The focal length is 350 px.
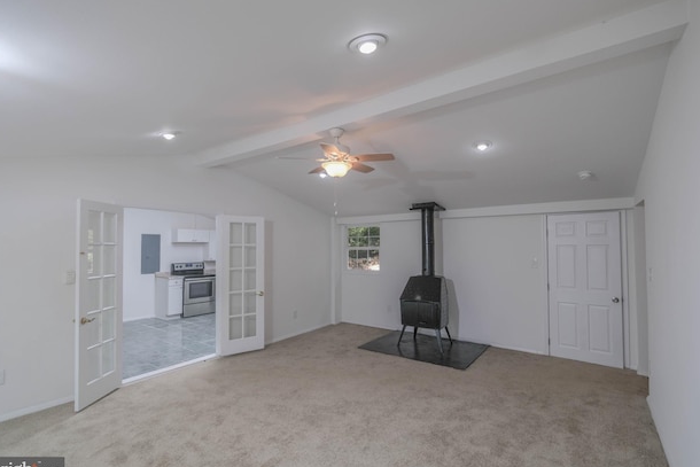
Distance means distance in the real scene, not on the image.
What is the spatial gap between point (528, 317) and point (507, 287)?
0.49 m

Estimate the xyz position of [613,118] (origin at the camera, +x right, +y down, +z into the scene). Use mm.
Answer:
(2104, -915, 2763)

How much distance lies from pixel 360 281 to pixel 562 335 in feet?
10.9

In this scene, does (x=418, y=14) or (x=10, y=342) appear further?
(x=10, y=342)

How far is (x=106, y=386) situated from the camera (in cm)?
349

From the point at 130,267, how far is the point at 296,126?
5766 mm

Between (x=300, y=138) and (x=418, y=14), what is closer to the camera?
(x=418, y=14)

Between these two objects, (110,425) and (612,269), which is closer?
(110,425)

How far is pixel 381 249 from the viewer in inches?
249

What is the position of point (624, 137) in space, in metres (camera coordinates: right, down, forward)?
(2.38, -0.83, 2.99)

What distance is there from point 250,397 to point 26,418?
6.28 feet

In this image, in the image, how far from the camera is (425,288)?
4.97m

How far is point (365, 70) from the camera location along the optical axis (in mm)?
2223

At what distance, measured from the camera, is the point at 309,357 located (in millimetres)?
4688

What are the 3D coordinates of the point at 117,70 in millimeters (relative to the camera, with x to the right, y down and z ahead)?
(-1242, -870, 1870)

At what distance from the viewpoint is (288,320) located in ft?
18.9

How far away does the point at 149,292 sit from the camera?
286 inches

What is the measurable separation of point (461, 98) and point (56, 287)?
4017 millimetres

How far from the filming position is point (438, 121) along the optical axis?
307 cm

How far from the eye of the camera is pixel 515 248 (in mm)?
5020

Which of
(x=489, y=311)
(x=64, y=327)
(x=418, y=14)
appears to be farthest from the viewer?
(x=489, y=311)

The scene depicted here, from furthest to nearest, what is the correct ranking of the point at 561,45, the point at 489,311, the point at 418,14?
the point at 489,311, the point at 561,45, the point at 418,14

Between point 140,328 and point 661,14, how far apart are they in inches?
299
